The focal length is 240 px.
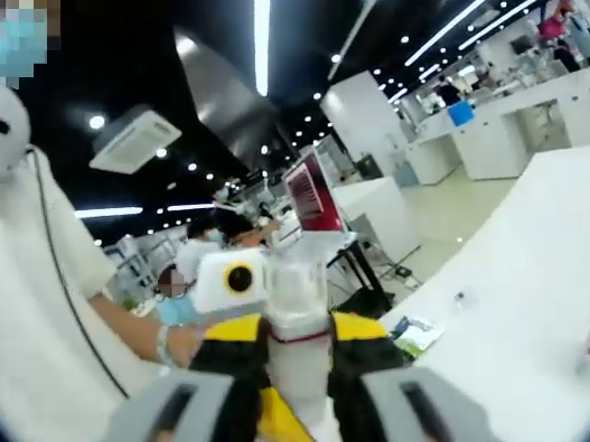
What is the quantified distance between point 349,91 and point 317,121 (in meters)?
1.298

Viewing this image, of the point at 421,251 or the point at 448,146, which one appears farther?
the point at 448,146

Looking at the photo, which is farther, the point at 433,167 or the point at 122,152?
the point at 433,167

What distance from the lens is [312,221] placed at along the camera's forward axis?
0.746 metres

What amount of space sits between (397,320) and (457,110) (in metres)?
2.865

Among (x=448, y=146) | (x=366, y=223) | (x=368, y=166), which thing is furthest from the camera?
(x=368, y=166)

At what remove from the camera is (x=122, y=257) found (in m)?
4.118

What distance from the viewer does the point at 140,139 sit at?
202.5 cm

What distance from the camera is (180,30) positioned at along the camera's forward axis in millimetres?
367

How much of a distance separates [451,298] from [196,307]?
0.479m

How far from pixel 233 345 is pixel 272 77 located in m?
3.813

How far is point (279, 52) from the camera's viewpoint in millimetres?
2566

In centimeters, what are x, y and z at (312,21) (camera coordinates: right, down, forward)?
(22.0, -250.5, 215.0)

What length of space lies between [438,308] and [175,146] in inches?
156.30

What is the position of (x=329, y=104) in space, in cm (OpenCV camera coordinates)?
(72.9, -244.8, 446.6)

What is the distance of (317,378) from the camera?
102mm

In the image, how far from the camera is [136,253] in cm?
441.1

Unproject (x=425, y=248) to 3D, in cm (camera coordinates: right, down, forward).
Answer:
(121.2, 26.9, 192.3)

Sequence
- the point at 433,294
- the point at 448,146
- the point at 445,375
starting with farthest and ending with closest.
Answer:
the point at 448,146, the point at 433,294, the point at 445,375

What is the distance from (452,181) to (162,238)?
19.826 feet

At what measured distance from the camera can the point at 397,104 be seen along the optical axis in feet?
15.245

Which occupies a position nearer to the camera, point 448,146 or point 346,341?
point 346,341

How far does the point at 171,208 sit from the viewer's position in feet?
16.917
